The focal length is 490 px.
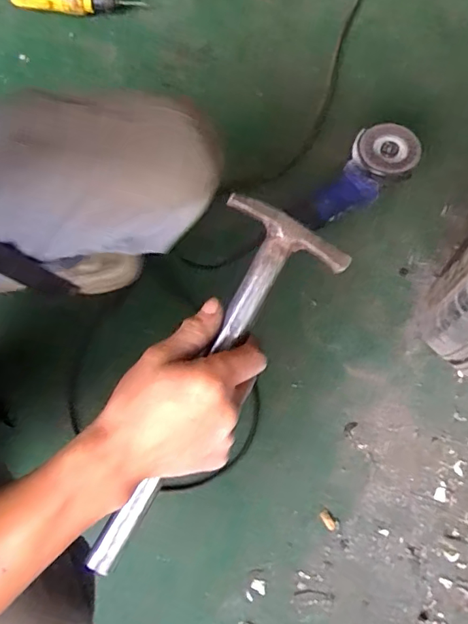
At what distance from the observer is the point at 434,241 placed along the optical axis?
84.0cm

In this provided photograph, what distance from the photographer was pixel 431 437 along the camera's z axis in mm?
703

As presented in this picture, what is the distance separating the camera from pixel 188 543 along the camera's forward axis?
645 mm

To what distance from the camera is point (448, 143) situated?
92.7cm

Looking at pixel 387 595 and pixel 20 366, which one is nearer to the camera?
pixel 387 595

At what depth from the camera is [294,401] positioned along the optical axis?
726mm

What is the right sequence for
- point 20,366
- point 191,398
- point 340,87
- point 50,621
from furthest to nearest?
point 340,87, point 20,366, point 50,621, point 191,398

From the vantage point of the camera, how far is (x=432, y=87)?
3.221ft

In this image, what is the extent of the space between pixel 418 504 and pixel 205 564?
29.7 centimetres

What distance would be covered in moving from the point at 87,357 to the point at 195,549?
1.053 feet

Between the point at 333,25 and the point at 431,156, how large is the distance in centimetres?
37.7

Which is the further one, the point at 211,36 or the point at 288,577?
the point at 211,36

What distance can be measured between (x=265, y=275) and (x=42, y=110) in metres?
0.247

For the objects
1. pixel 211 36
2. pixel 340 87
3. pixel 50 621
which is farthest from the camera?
pixel 211 36

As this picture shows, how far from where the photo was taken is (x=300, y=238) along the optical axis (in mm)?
357

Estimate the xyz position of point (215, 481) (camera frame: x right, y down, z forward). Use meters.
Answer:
(-0.026, 0.233, 0.677)

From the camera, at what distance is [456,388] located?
731 mm

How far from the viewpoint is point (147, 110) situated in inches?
16.50

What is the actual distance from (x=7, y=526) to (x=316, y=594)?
46.6 cm

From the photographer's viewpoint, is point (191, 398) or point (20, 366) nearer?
point (191, 398)

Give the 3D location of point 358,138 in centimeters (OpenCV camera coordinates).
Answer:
(20.4, -28.3, 80.4)

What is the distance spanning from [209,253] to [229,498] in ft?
1.318

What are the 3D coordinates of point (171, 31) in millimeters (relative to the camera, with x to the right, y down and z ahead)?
(-136, -612, 1071)
